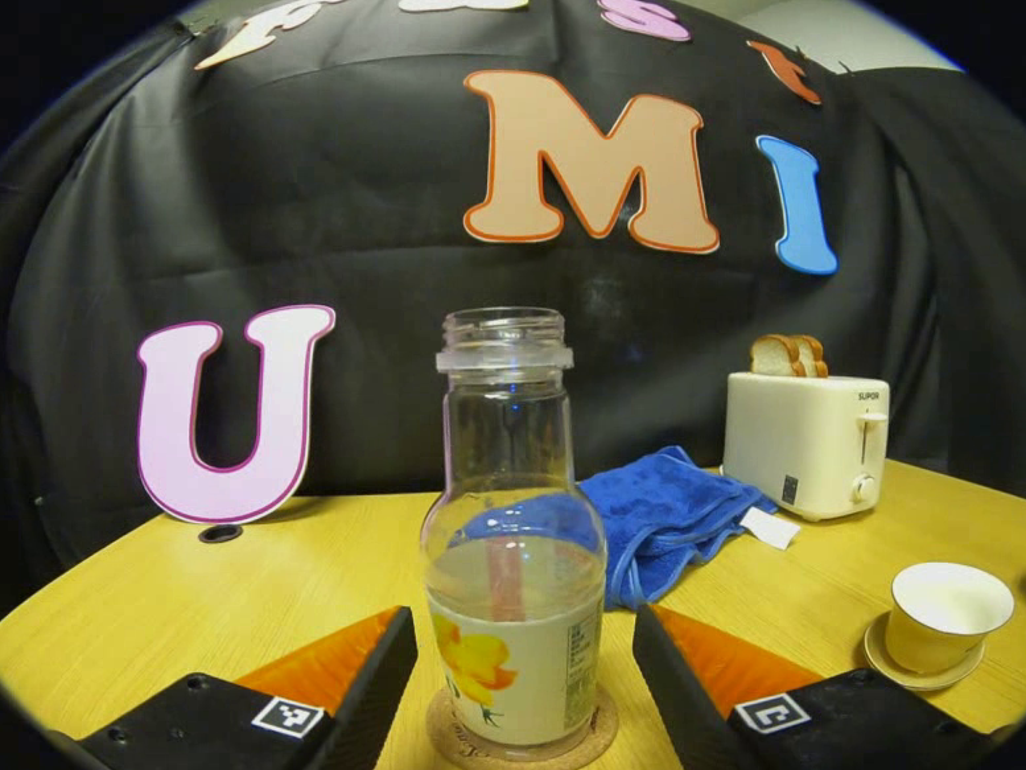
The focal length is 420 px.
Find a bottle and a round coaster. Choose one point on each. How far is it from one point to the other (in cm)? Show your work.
Bottle: at (510, 532), depth ≈ 10.7 cm
Round coaster: at (476, 753), depth ≈ 13.3 cm
Gap in the image plane ≈ 12.9 cm
Depth gap = 13.3 - 10.7 = 2.6 cm
Total distance = sqrt(gap in the image plane^2 + depth gap^2) = sqrt(12.9^2 + 2.6^2) = 13.2 cm
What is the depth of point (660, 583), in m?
0.28
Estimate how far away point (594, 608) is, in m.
0.12
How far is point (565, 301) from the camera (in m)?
0.55
